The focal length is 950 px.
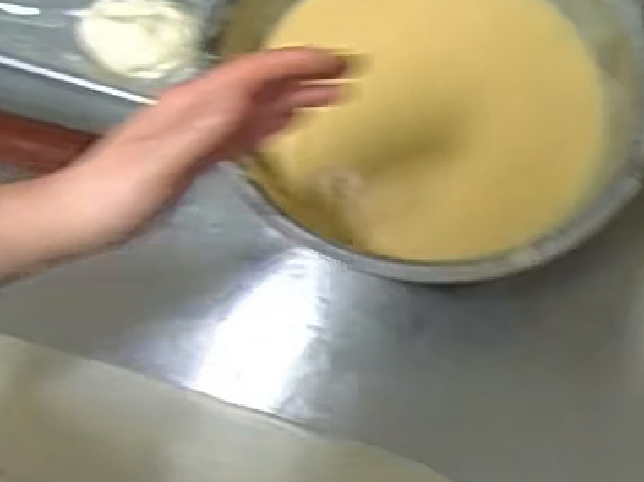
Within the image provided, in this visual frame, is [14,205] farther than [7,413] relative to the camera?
No

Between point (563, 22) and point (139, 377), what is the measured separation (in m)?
0.41

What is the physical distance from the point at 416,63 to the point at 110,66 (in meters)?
0.24

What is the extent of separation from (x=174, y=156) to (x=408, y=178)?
295mm

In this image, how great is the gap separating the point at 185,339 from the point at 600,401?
1.041 ft

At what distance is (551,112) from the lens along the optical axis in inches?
27.49

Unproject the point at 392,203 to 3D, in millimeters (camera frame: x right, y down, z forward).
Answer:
(52, -27, 700)

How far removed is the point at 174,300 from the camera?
0.68 m

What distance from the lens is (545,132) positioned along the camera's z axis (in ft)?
2.29

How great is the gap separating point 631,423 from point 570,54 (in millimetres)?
285

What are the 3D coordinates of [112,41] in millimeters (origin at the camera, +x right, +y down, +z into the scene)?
(-166, -158, 766)

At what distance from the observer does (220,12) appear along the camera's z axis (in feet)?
2.25

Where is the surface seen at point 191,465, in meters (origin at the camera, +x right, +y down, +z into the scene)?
(-0.085, 0.148, 0.645)

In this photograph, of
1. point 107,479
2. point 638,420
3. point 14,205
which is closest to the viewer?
point 14,205

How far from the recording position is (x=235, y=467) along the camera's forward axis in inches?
25.17

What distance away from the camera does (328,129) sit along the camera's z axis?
28.14 inches

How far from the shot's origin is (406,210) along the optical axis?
699 mm

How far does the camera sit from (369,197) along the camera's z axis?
2.301 ft

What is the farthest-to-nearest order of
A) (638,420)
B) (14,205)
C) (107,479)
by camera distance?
(638,420) → (107,479) → (14,205)

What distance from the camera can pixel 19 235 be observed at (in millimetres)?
468

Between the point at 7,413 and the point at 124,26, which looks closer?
the point at 7,413

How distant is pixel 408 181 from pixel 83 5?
320 millimetres
